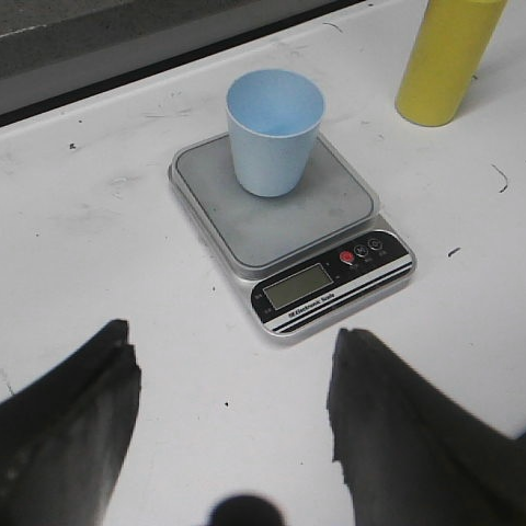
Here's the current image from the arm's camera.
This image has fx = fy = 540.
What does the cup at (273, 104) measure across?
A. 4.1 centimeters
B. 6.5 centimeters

B.

